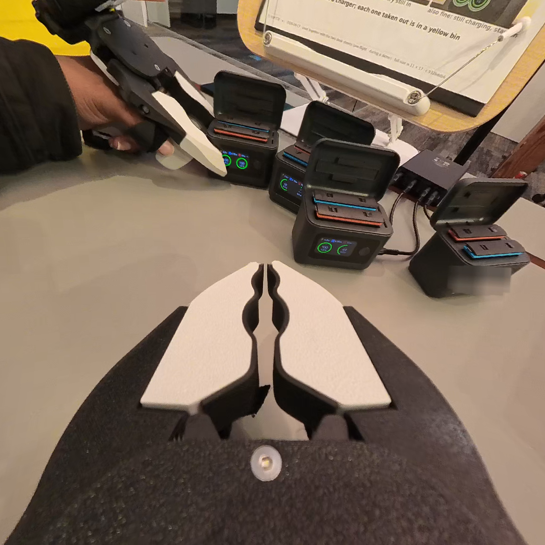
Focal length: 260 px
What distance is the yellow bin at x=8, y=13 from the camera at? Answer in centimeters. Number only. 28.3
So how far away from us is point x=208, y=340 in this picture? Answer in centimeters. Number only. 8.0
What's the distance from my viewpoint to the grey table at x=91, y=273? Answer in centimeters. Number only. 19.6
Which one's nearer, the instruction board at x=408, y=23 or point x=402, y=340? point x=402, y=340
